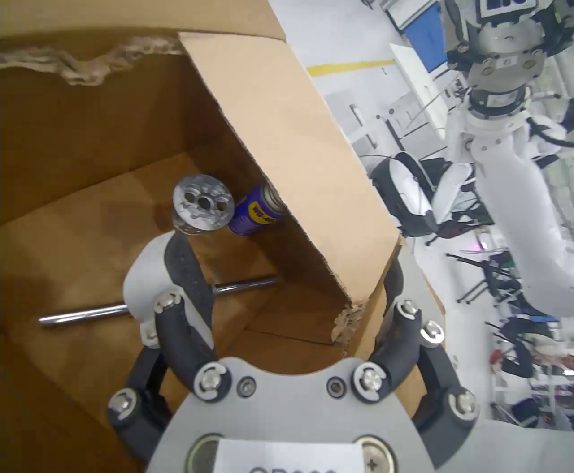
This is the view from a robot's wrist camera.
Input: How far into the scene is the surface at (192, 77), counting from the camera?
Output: 15.8 centimeters
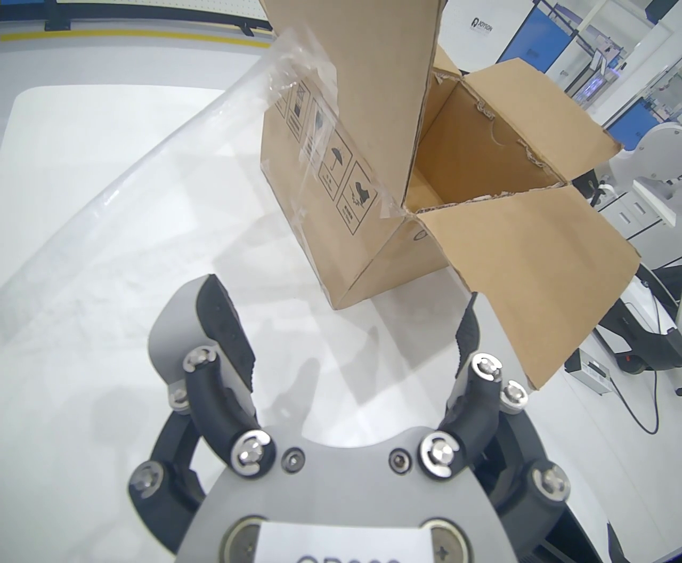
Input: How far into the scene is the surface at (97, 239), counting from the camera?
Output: 23.9 centimeters
